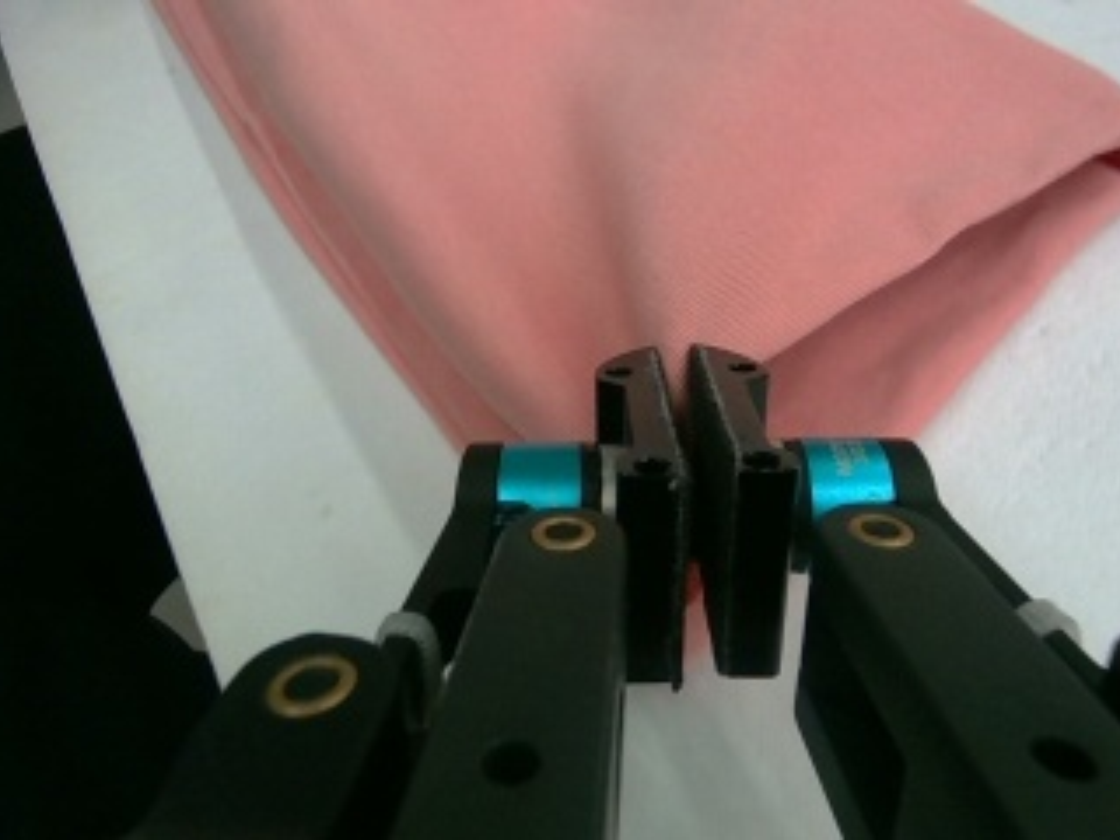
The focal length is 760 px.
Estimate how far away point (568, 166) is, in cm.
16.1
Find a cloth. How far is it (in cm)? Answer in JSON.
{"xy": [796, 183], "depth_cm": 15.1}
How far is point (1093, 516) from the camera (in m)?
0.133
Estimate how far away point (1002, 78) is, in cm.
18.2
